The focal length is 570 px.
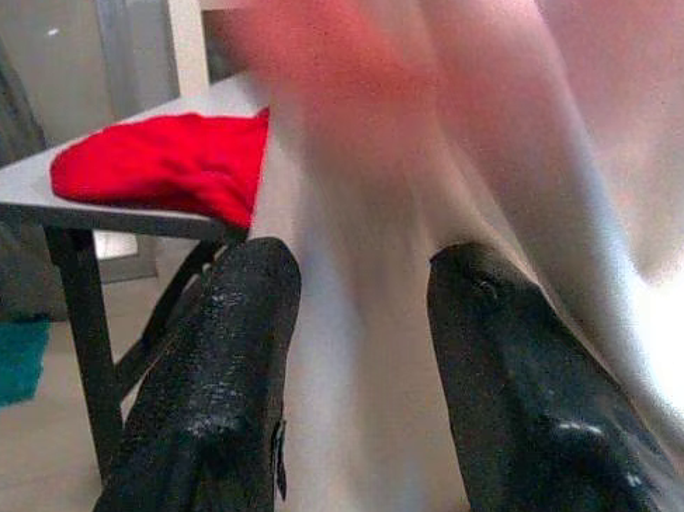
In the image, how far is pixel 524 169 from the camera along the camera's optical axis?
0.075 metres

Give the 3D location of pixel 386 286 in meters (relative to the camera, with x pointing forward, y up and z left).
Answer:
(0.108, -0.006, -0.008)

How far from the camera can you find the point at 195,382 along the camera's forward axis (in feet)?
0.199

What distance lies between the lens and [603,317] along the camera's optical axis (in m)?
0.074

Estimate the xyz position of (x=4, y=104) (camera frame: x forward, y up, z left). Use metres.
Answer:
(1.188, 0.334, 0.744)

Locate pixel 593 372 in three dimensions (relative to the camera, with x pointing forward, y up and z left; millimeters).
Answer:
(64, -13, -28)

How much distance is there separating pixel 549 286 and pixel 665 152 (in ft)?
0.094

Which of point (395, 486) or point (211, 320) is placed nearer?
point (211, 320)

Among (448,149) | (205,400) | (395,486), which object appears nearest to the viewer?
(205,400)

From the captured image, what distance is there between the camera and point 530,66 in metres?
0.069

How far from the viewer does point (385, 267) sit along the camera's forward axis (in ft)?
0.349

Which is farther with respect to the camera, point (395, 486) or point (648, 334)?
point (395, 486)

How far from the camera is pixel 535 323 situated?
6.7 cm

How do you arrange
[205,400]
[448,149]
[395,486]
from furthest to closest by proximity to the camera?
[395,486]
[448,149]
[205,400]

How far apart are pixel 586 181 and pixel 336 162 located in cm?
4.3

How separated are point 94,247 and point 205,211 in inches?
7.15

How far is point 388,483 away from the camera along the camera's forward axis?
0.124 metres

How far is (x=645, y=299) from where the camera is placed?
0.077 m

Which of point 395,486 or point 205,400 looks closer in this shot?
point 205,400

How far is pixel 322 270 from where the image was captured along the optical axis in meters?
0.111

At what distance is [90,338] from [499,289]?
0.585m

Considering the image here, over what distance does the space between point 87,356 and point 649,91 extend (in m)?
0.609

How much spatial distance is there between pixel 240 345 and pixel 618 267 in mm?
49
